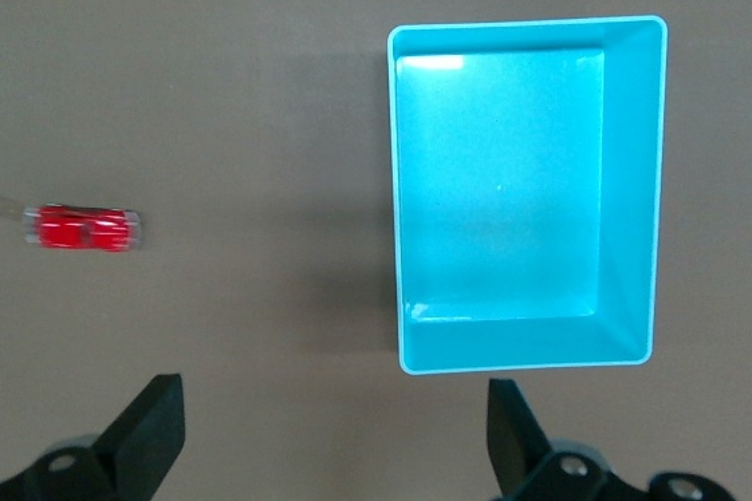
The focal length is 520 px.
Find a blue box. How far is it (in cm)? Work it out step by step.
Location: (527, 123)
Edge pixels: (395, 200), (658, 190)
Size in pixels = sqrt((658 - 395)**2 + (200 - 190)**2) = 263 px
Actual size ~ 25.4 cm
Distance from the camera = focal length * actual size / size in pixels = 520 * 25.4 / 263 = 50.2 cm
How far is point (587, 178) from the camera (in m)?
0.558
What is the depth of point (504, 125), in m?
0.551
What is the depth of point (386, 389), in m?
0.599
